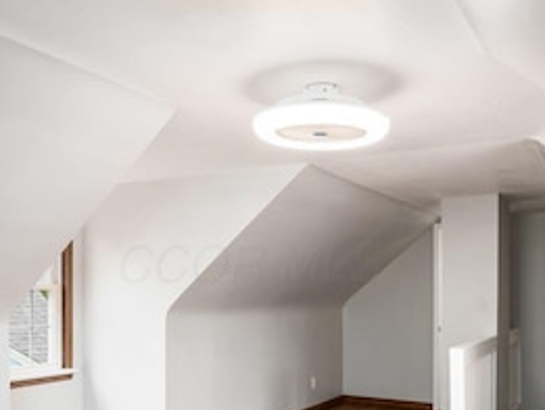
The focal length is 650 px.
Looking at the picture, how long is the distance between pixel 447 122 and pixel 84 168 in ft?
6.01

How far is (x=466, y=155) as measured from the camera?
4193mm

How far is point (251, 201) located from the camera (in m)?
4.53

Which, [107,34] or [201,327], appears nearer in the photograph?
[107,34]

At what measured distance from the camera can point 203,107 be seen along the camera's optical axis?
10.3ft

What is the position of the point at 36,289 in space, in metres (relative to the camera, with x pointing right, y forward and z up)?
(-1.83, 4.98, -0.66)

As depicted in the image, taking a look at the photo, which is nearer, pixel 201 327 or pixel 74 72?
pixel 74 72

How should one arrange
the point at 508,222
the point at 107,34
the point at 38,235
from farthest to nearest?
the point at 508,222
the point at 38,235
the point at 107,34

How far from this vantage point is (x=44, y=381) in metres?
4.78

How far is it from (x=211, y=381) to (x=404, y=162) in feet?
7.76

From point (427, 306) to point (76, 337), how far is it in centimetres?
395

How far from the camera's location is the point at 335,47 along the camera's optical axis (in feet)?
7.90

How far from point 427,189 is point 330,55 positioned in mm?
3114

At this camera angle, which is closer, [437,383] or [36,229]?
[36,229]

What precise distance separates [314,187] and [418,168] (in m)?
0.74

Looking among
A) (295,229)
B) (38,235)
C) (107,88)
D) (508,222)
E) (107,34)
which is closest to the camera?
(107,34)

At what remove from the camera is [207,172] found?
4646 millimetres

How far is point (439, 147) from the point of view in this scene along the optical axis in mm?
3978

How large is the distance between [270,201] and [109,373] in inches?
74.9

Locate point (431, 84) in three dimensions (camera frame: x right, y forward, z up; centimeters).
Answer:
(67, 284, 50)

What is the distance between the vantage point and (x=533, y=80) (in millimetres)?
2588

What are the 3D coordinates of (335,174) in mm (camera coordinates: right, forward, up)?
(445, 4743, 203)

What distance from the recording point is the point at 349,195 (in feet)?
17.2
